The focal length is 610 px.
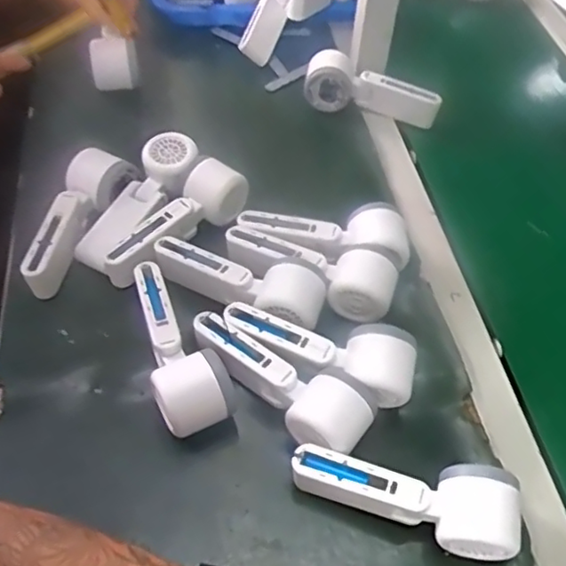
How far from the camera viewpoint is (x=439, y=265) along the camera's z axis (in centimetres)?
62.6

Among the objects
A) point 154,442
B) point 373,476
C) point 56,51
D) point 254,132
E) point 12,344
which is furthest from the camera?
point 254,132

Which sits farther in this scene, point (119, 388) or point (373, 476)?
point (119, 388)

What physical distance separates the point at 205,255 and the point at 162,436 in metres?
0.18

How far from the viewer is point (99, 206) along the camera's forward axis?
24.71 inches

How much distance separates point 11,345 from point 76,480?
141mm

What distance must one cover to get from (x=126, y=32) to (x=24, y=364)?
1.390ft

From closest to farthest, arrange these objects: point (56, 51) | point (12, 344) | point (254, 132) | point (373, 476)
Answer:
point (373, 476) < point (12, 344) < point (56, 51) < point (254, 132)

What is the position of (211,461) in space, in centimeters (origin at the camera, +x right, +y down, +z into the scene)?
(-5.9, 14.6, 49.3)

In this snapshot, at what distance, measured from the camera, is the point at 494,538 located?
406 mm

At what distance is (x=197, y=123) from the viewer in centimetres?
80.3

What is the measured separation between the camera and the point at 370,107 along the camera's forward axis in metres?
0.77

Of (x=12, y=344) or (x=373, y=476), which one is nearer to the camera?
(x=373, y=476)

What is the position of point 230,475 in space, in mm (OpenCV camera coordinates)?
(-43, 157, 490)

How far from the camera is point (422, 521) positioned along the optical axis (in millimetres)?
449

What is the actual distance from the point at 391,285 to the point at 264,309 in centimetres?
12.3

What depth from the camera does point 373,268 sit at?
0.56 metres

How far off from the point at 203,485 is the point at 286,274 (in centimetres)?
19.7

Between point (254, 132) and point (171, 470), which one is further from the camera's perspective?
point (254, 132)

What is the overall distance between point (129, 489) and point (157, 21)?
64.9cm

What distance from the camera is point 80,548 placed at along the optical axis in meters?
0.39

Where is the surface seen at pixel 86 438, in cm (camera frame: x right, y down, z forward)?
(-15.6, 12.4, 48.4)

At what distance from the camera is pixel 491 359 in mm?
560
